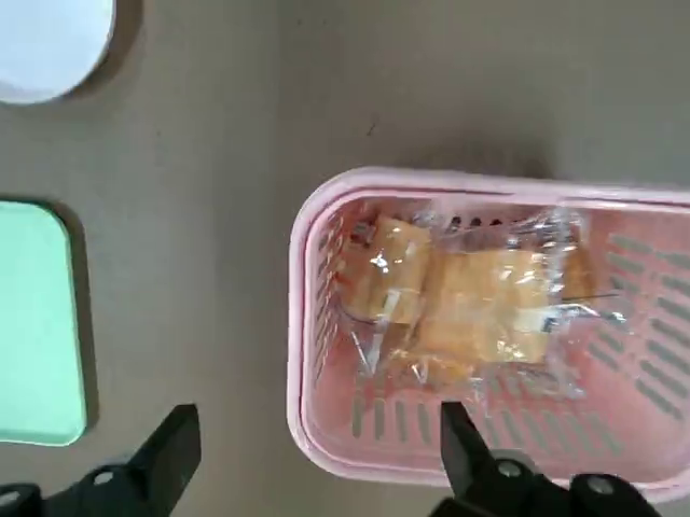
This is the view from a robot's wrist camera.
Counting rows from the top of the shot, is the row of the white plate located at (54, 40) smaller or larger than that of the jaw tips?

Smaller.

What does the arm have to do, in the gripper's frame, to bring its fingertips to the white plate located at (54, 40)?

24.4 cm left, 22.0 cm up, 22.8 cm forward.

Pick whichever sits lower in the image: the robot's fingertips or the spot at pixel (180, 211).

The robot's fingertips.

